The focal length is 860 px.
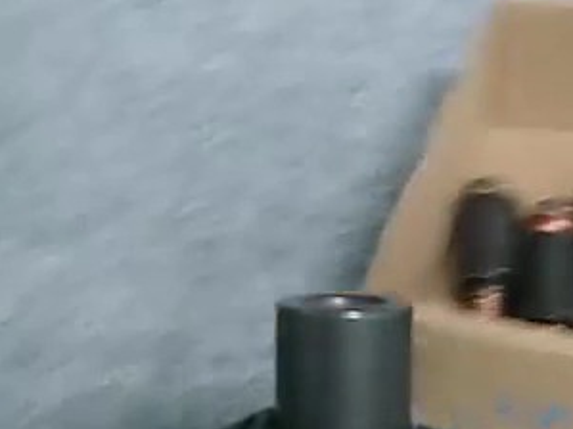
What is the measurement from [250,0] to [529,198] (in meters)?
0.19

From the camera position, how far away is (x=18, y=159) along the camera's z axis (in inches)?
13.65

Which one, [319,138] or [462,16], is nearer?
[319,138]

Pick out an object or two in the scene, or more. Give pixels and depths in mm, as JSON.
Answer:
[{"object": "dark sleeve", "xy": [342, 412], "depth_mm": 116}]

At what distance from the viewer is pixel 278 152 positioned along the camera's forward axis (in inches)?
12.83

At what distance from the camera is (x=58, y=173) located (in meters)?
0.34

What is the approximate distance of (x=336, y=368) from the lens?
4.57 inches

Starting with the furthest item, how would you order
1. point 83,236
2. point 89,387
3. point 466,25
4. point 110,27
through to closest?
point 110,27, point 466,25, point 83,236, point 89,387

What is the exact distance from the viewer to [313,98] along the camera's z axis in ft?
1.15

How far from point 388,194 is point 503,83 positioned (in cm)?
5.9

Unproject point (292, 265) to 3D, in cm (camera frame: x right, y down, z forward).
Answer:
(0.2, 1.6, 27.7)

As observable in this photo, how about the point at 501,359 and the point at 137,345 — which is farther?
the point at 137,345

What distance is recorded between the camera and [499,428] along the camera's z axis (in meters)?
0.20

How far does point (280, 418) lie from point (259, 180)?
0.646 ft

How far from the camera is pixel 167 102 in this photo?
36.3cm

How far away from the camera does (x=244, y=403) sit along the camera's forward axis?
23.8cm

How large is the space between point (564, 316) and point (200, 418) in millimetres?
103

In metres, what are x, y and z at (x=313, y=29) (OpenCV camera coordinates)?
(0.012, -0.082, 0.391)
